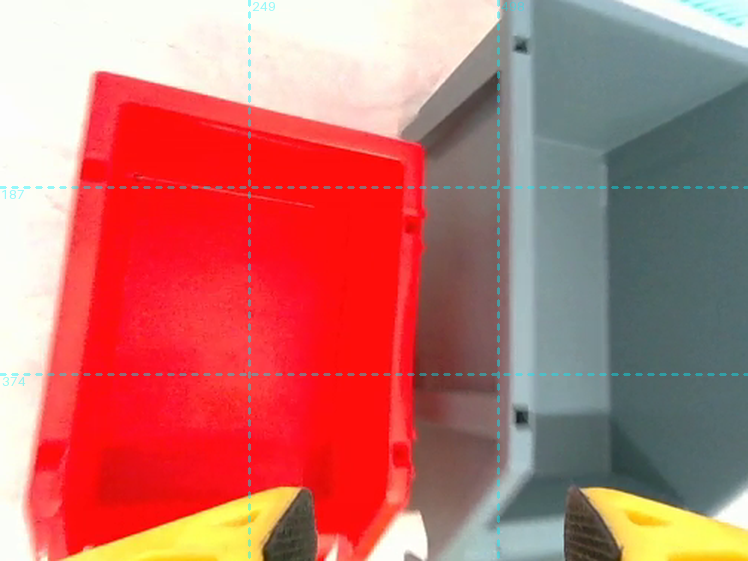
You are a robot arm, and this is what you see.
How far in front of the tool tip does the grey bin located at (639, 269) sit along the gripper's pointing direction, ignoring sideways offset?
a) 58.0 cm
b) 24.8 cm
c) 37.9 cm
b
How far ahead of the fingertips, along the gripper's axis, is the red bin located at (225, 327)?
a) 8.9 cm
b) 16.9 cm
b
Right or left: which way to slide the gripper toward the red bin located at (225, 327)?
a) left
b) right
a
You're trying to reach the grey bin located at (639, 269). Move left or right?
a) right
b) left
a
